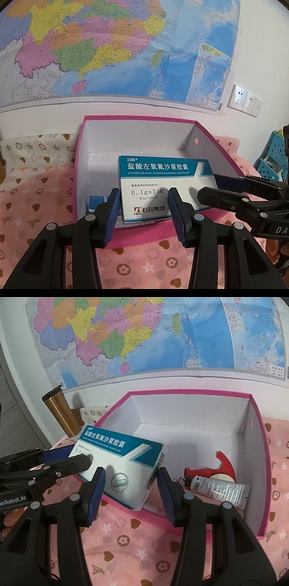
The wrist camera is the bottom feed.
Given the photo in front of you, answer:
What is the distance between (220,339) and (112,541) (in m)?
0.413

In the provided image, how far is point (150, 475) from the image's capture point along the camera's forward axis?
0.114 metres

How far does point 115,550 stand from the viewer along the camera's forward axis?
166mm

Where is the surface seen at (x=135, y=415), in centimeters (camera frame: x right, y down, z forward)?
(-2.4, -7.3, 36.9)

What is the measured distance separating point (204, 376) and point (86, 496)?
0.299 meters

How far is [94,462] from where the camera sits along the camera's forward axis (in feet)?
0.460

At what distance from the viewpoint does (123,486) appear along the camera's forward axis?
0.382 feet

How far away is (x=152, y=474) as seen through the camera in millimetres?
116

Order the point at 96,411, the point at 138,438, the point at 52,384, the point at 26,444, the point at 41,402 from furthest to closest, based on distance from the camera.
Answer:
the point at 26,444 → the point at 41,402 → the point at 52,384 → the point at 96,411 → the point at 138,438

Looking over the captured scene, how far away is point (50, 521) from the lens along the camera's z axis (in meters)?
0.058

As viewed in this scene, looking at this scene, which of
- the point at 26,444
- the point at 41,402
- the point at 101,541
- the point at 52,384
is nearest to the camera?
the point at 101,541

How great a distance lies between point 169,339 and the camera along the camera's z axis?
225mm

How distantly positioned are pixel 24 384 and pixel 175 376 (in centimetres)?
131.2

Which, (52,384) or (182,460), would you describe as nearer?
(182,460)

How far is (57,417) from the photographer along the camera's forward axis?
42.1cm

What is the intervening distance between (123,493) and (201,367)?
0.276 metres

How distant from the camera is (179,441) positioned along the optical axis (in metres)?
0.311

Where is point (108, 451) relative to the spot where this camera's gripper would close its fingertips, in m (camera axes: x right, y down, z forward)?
(-0.025, -0.021, 0.010)

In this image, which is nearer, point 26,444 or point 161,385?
point 161,385

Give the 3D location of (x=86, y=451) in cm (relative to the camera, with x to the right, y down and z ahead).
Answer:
(-7.0, 1.3, 15.3)

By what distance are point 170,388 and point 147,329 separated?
0.153 metres

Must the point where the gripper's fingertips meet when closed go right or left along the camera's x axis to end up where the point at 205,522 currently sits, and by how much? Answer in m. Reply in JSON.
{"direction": "right", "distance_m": 0.045}

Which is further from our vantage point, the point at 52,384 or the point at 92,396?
the point at 52,384

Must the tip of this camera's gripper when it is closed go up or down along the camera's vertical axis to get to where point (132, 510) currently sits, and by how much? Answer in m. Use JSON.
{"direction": "down", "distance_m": 0.026}

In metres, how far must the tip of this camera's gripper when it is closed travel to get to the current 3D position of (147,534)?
0.130

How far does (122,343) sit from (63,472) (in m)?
0.323

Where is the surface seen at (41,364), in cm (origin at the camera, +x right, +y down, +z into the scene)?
(-54.3, -41.3, 48.8)
